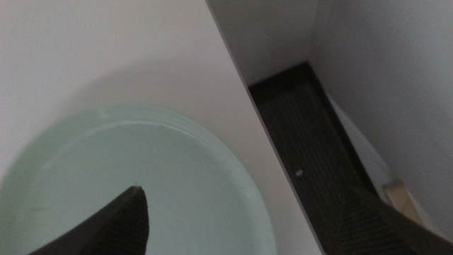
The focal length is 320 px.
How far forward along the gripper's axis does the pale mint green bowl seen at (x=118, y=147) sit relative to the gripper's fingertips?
Roughly 10.2 centimeters.
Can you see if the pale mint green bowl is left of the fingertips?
Yes.
